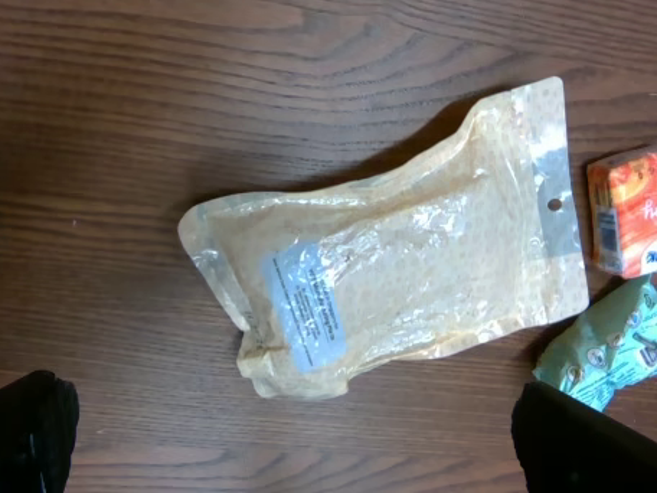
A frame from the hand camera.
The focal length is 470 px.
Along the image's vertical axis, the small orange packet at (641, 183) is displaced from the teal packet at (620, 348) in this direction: up.
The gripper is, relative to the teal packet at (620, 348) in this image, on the left.
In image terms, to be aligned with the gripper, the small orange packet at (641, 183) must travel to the left.
